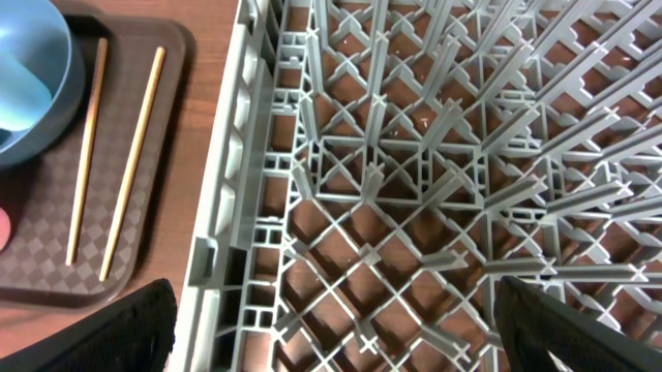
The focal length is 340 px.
sideways move needed to align with the small light blue bowl seen at 37,41?
Options: right by 311 millimeters | left by 311 millimeters
left by 311 millimeters

The small light blue bowl seen at 37,41 — depth?
Options: 743 millimeters | 168 millimeters | 354 millimeters | 1562 millimeters
354 millimeters

For the small light blue bowl seen at 37,41, give the up-or-down offset from the gripper's boresight in the wrist image.
Options: up by 62 millimeters | down by 62 millimeters
up by 62 millimeters

